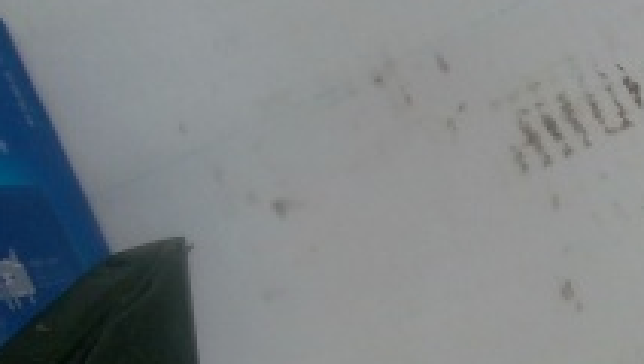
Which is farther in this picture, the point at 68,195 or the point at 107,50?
the point at 107,50

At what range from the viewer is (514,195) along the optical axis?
0.312m

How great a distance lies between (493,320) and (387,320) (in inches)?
2.04

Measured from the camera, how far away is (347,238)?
1.029 ft

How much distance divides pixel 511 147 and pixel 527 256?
0.175 ft

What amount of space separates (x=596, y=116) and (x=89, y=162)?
0.794 feet

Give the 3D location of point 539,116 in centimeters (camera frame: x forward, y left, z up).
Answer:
(31.3, -10.5, 3.2)

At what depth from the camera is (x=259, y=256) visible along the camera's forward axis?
1.032 ft

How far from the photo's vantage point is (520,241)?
31.1 cm

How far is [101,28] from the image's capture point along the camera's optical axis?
1.053 ft

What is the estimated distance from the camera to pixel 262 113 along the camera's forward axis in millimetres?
317

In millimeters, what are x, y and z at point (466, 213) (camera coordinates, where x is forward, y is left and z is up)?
(312, -70, -15)

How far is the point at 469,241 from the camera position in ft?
1.023

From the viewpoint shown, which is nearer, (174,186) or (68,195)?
(68,195)

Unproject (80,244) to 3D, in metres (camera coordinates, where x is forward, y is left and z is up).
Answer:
(0.285, 0.100, -0.026)

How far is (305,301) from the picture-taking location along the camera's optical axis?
31.3cm

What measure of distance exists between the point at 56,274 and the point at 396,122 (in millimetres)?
160

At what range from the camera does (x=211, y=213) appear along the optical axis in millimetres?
316

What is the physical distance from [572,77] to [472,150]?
0.061 metres

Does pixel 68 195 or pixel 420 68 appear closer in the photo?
pixel 68 195

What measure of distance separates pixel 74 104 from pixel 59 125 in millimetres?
12
